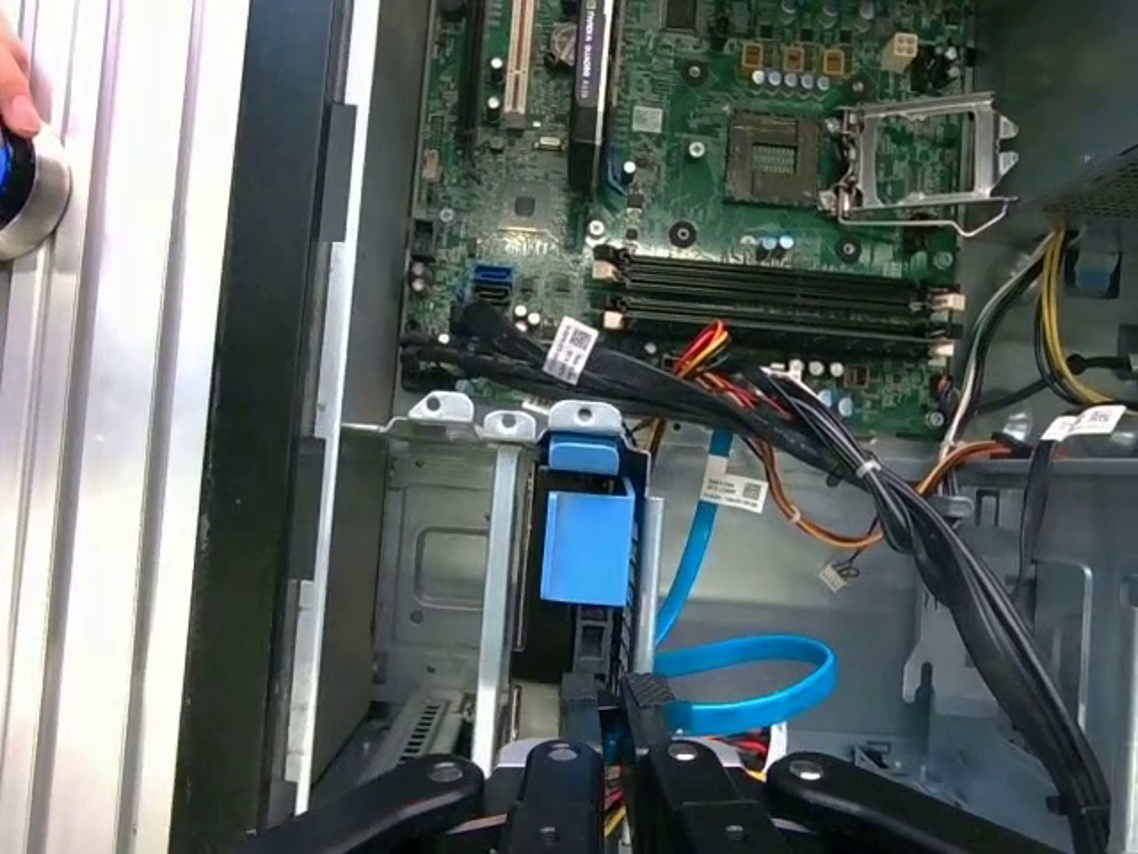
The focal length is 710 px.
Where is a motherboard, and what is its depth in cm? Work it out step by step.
Position in the image: (637, 164)
Endpoints: (417, 183), (949, 219)
Apparent size = √((949 − 417)² + (219 − 183)²) = 533 px
Physical size ≈ 23.6 cm
Distance from the camera = focal length × physical size / apparent size = 710 × 23.6 / 533 = 31.4 cm
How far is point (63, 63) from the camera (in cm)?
33.1
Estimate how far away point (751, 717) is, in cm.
16.6
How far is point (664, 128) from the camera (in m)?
0.317
